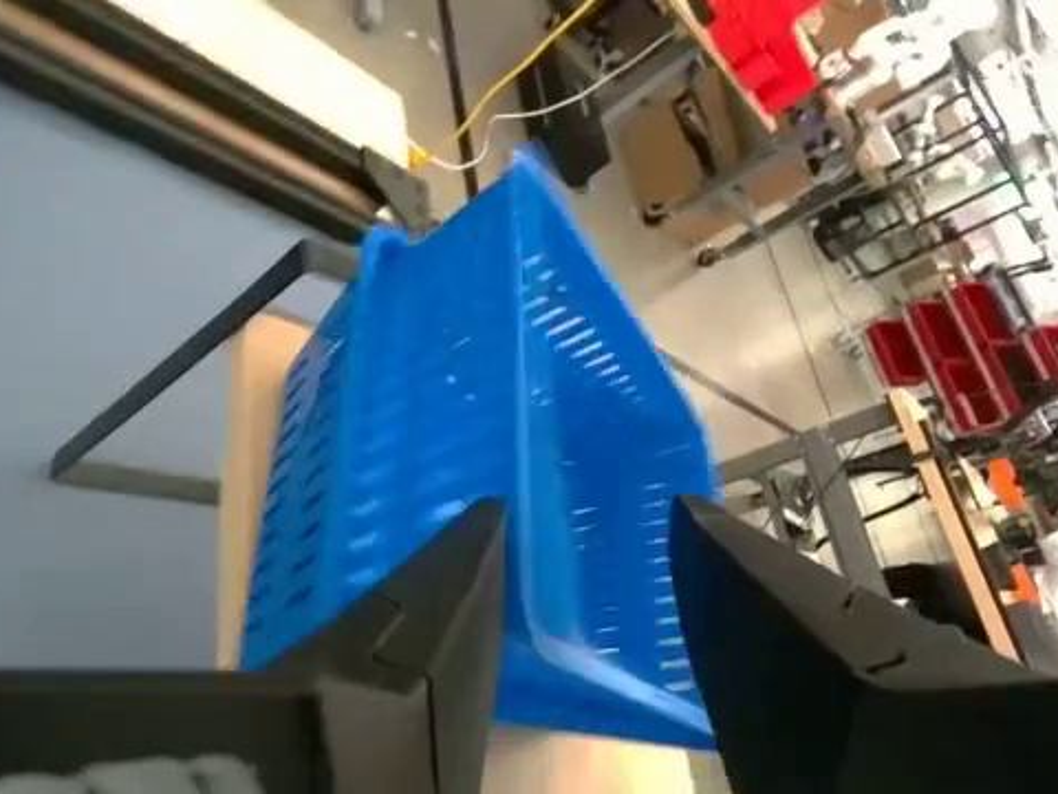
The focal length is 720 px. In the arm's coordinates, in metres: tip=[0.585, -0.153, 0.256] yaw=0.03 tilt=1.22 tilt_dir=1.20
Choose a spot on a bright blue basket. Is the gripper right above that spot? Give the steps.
Bright blue basket: at (468, 477)
Spot straight below the gripper: (9, 770)
Error right in the image ≈ 0.002 m
Error up in the image ≈ 0.022 m
Image right, in the arm's axes = (cos(yaw), sin(yaw)) = (cos(0.03), sin(0.03)) = (1.000, 0.030)
Image up, in the arm's axes = (-sin(yaw), cos(yaw)) = (-0.030, 1.000)
Move = error right · image right + error up · image up = 0.002 · (1.000, 0.030) + 0.022 · (-0.030, 1.000) = (0.001, 0.022) m
Target = tip + move = (0.585, -0.153) + (0.001, 0.022) = (0.586, -0.131) m
Distance to move = √(0.001² + 0.022²) = 0.022 m
Lined up (within 0.02 m)? 0.022 ≥ 0.02, so no
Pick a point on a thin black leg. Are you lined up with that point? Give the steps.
Thin black leg: at (170, 373)
Spot straight below the gripper: (9, 770)
Error right in the image ≈ -0.026 m, ignoring height (the point only appears right of the landing spot because of the viewpoint)
Error up in the image ≈ 0.099 m
Image right, in the arm's axes = (cos(yaw), sin(yaw)) = (cos(0.03), sin(0.03)) = (1.000, 0.030)
Image up, in the arm's axes = (-sin(yaw), cos(yaw)) = (-0.030, 1.000)
Move = error right · image right + error up · image up = -0.026 · (1.000, 0.030) + 0.099 · (-0.030, 1.000) = (-0.029, 0.098) m
Target = tip + move = (0.585, -0.153) + (-0.029, 0.098) = (0.556, -0.055) m
Distance to move = √((-0.029)² + 0.098²) = 0.102 m
Lined up (within 0.02 m)? 0.102 ≥ 0.02, so no
